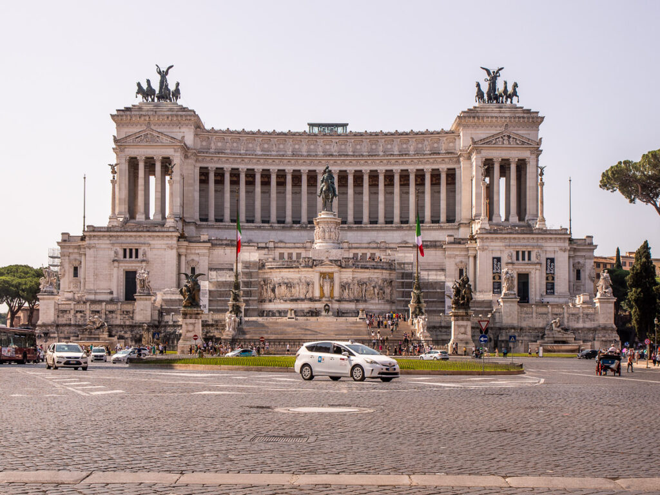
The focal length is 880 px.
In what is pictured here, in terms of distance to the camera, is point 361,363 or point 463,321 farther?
point 463,321

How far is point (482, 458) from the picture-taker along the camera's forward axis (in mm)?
16656

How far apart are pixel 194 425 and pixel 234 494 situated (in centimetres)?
812

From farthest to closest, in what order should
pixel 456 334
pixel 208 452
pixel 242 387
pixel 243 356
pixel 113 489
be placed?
1. pixel 456 334
2. pixel 243 356
3. pixel 242 387
4. pixel 208 452
5. pixel 113 489

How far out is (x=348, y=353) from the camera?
3853 cm

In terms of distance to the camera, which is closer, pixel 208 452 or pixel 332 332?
pixel 208 452

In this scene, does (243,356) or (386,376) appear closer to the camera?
(386,376)

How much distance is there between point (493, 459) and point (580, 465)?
62.1 inches

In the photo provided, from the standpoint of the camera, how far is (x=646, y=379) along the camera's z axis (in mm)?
45250

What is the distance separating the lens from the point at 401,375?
44375 millimetres

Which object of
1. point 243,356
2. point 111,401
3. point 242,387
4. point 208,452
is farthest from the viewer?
point 243,356

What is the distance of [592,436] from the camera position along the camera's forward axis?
19734mm

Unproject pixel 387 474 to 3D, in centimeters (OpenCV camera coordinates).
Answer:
(97, 385, 1500)

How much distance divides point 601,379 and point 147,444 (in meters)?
30.6

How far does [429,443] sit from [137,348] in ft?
172

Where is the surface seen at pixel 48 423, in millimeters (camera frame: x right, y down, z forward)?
(-6864, 4285, 21531)

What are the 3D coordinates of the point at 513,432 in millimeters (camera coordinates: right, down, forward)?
(4217, 4262, 20297)

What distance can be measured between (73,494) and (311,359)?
26333 mm

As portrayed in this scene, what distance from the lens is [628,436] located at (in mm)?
19875

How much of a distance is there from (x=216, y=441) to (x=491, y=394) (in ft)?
51.9

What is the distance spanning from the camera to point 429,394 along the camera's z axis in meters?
31.6

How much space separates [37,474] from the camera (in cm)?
1462

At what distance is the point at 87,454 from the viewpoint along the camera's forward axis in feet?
54.5
